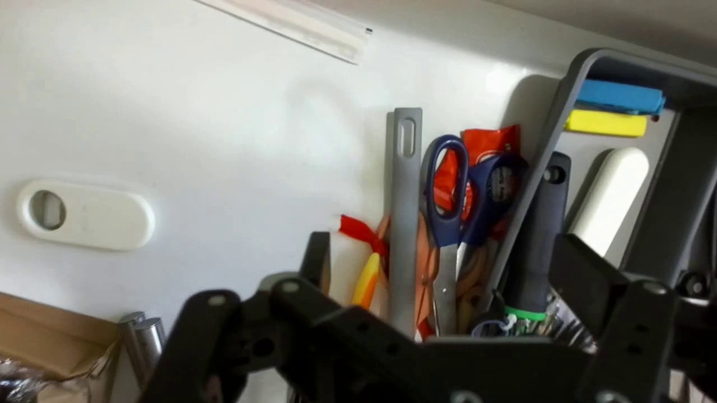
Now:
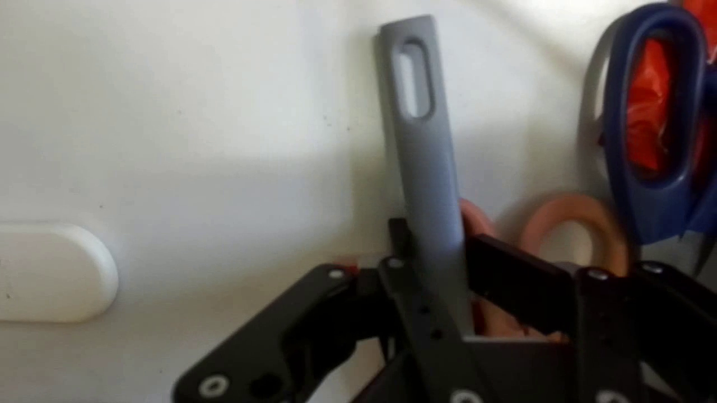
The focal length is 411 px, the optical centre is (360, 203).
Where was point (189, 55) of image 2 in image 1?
[227, 113]
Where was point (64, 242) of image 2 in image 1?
[130, 201]
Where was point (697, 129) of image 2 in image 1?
[465, 194]
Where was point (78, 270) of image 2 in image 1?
[134, 219]
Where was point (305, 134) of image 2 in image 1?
[281, 164]
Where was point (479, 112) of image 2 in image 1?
[371, 169]
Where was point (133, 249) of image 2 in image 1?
[169, 213]
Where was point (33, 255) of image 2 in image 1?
[108, 207]
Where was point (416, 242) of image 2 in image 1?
moved
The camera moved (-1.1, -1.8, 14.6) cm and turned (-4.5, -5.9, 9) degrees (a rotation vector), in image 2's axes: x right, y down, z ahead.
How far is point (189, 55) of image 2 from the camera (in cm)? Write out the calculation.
In image 1: (227, 113)
Lens distortion: small
Without the rotation = (227, 113) rotated by (4.5, 5.9, -9) degrees = (256, 100)
Parallax in x = 256 − 189 = 67 px
Pixels from centre = 256 − 360 = -104 px
Depth = (focal length × move right − pixels from centre × move ahead) / parallax = (411 × (-1.1) − (-104) × 14.6) / 67 = (-452.1 − (-1518.4)) / 67 = 1066.3 / 67 = 15.9 cm
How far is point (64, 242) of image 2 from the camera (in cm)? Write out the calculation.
In image 1: (130, 201)
Lens distortion: small
Without the rotation = (130, 201) rotated by (4.5, 5.9, -9) degrees = (182, 201)
Parallax in x = 182 − 64 = 118 px
Pixels from centre = 182 − 360 = -178 px
Depth = (focal length × move right − pixels from centre × move ahead) / parallax = (411 × (-1.1) − (-178) × 14.6) / 118 = (-452.1 − (-2598.8)) / 118 = 2146.7 / 118 = 18.2 cm
